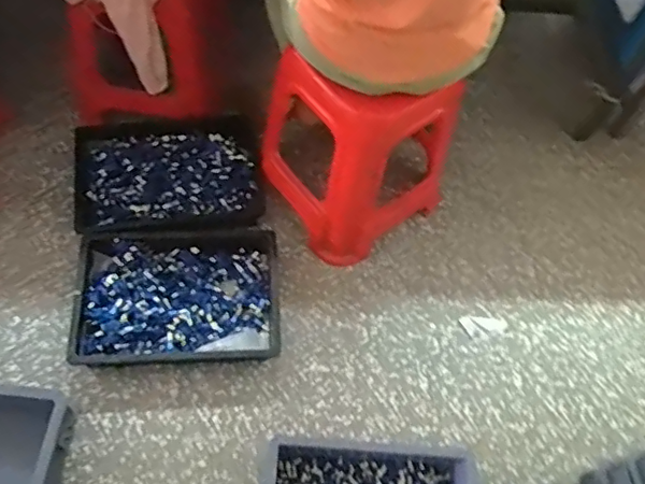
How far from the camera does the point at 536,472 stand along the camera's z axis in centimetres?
131.9

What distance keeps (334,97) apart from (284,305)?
1.610 ft

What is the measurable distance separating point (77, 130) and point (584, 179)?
1.36 meters

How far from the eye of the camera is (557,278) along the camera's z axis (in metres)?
1.55

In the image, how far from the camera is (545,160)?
1722 mm

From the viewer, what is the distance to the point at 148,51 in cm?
142.5

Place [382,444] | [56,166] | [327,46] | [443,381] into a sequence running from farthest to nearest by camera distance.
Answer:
[56,166] > [443,381] > [382,444] > [327,46]

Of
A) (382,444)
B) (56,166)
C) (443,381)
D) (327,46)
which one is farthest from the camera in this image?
(56,166)

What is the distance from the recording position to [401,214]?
141.7cm

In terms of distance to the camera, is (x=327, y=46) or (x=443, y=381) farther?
(x=443, y=381)

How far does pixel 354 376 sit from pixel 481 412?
291 mm

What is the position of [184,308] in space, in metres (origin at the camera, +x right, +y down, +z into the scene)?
(-0.309, 0.148, 1.387)

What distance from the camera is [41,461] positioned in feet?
3.86

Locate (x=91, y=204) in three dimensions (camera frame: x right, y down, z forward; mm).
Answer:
(-538, -87, 1450)

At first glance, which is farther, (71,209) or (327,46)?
(71,209)

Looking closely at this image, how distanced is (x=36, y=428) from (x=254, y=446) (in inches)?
16.75

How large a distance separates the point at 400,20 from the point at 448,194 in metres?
0.68

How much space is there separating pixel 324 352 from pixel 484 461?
41.7 centimetres

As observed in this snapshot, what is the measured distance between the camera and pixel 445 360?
142.3cm

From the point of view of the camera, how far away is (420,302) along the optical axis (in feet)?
4.88

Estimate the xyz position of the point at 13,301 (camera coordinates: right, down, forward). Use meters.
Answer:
(-0.696, 0.134, 1.401)

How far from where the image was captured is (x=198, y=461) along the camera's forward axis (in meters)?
1.27
